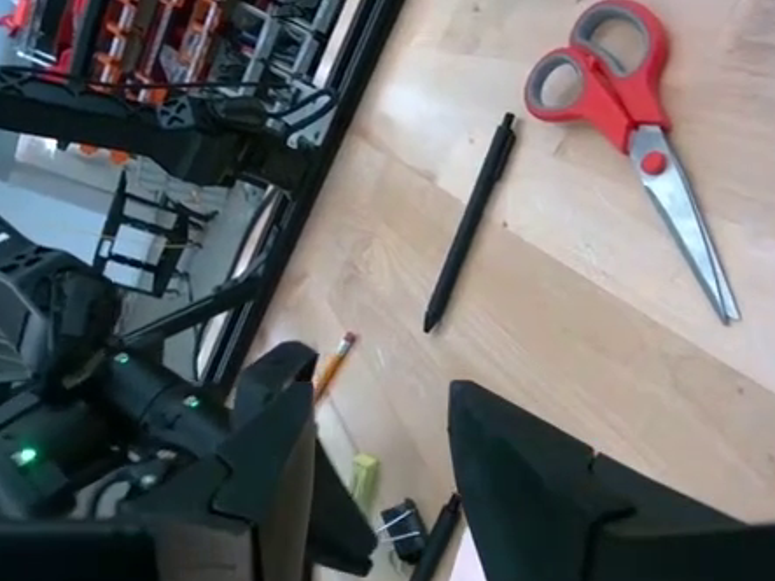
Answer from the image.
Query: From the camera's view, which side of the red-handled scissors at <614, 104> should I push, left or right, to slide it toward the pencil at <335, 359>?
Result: right
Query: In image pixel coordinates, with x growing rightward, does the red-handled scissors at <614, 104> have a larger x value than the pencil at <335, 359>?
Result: yes
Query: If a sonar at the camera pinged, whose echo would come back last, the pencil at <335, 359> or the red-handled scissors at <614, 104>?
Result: the pencil
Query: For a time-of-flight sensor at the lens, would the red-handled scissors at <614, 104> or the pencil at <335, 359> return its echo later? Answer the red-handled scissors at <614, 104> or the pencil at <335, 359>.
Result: the pencil
